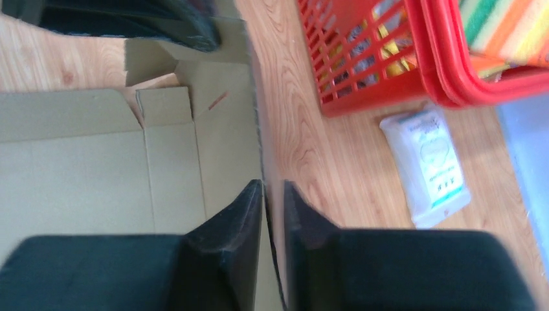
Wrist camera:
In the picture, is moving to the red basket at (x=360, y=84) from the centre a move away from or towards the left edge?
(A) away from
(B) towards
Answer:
(A)
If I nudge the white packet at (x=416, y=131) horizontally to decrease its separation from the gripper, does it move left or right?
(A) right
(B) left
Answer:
(B)
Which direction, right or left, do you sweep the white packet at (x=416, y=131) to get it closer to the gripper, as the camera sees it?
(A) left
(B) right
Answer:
(A)
